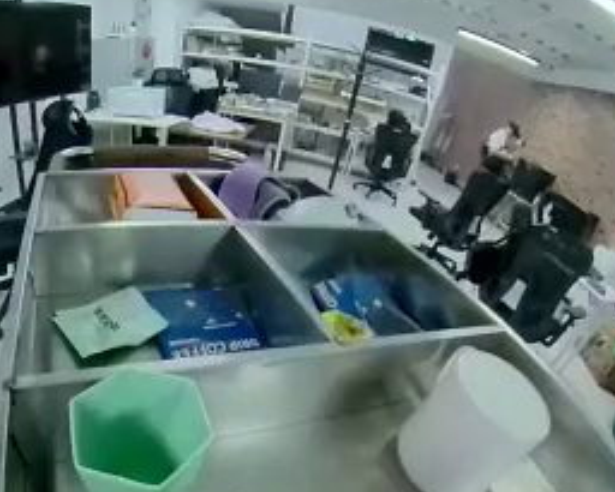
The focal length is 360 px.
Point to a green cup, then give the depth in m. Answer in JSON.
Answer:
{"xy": [140, 438], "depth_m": 0.171}

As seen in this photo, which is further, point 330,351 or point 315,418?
point 315,418

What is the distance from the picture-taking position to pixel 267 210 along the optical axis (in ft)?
1.712

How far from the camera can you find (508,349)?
14.58 inches

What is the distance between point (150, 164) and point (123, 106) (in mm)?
2788

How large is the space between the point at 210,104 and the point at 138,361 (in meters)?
4.066

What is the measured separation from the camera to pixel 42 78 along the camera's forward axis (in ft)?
7.138

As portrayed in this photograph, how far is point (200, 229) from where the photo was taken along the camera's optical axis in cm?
39.5

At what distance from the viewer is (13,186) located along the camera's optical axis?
2.284m

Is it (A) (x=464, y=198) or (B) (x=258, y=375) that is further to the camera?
(A) (x=464, y=198)

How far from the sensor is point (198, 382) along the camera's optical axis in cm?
20.6

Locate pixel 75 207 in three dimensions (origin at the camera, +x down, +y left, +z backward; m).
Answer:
(-0.077, 0.335, -0.484)

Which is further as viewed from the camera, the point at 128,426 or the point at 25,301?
the point at 25,301

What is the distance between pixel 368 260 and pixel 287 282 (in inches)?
9.80

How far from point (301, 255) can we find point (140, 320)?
0.231 m

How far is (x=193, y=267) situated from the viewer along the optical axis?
1.351 feet

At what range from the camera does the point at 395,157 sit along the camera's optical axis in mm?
4668

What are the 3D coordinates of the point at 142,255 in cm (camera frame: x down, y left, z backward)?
(0.4, 17.5, -37.2)
